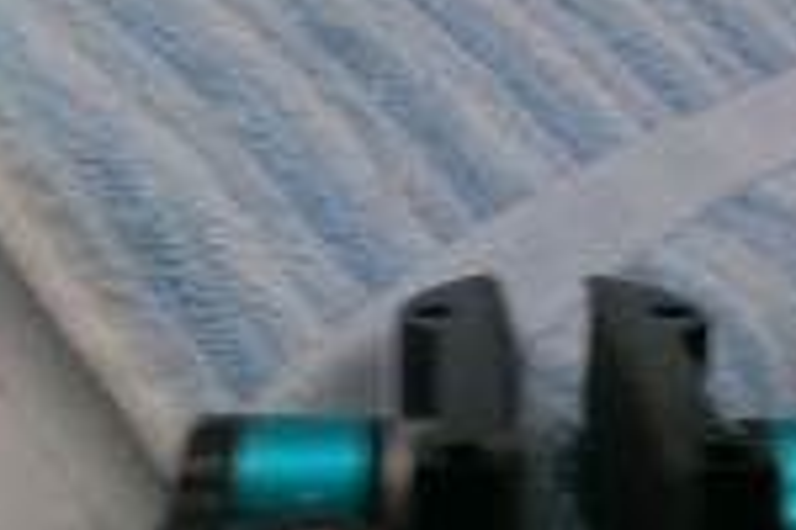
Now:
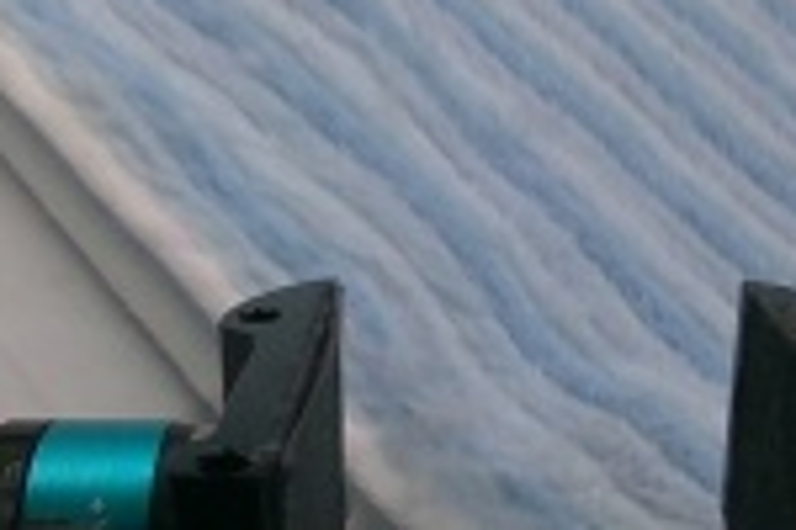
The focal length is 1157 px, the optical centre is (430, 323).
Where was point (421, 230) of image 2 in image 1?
hidden
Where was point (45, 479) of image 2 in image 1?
on the gripper
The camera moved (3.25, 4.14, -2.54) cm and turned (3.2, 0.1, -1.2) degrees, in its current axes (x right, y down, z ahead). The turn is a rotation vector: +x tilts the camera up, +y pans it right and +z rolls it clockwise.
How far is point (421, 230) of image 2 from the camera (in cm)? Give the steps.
In image 1: hidden, so can't triangulate
Depth ≈ 15.5 cm
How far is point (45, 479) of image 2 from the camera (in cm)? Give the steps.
In image 1: it moves with the camera, so can't triangulate
Depth ≈ 7.8 cm
